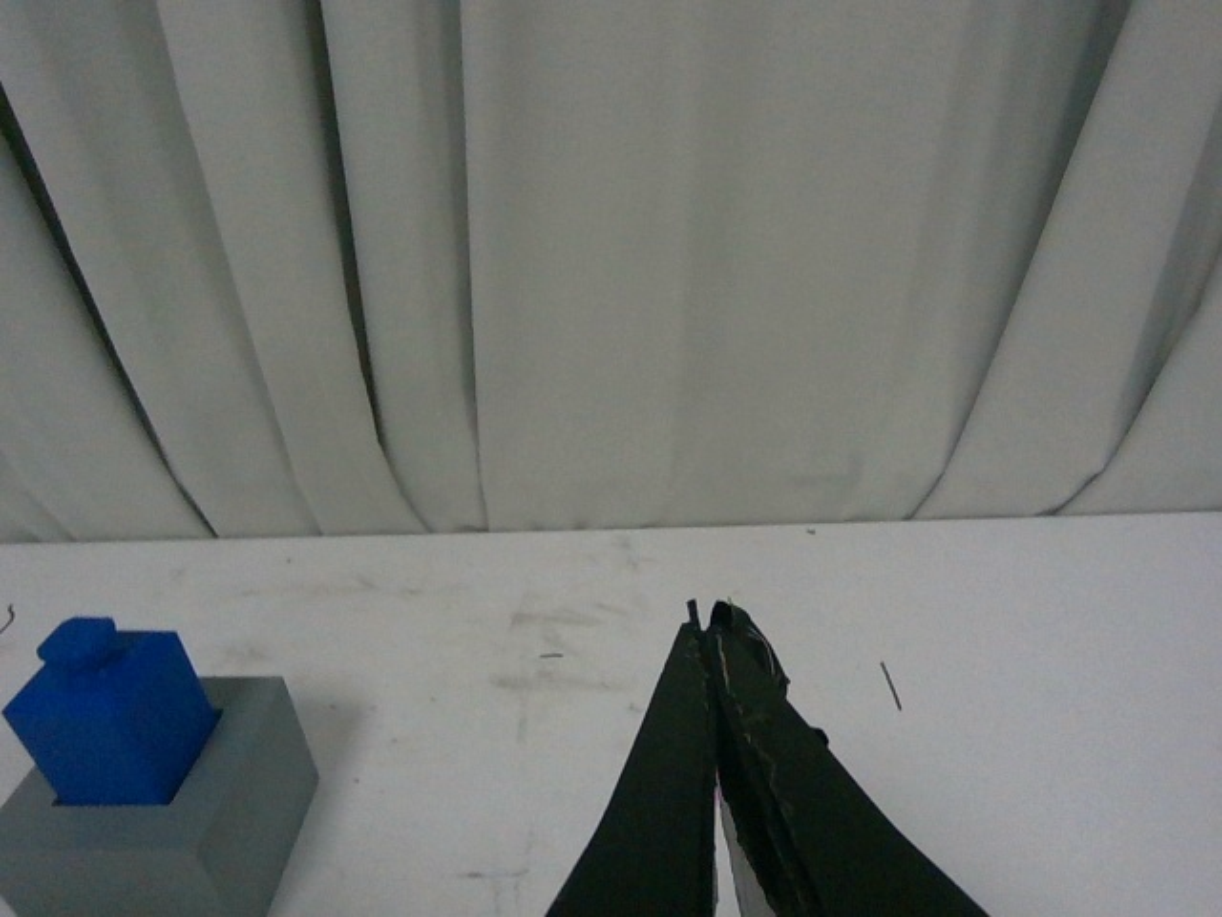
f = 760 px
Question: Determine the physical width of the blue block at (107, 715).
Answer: Looks like 7.2 centimeters.

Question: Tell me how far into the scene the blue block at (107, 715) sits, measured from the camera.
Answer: About 27.7 centimeters.

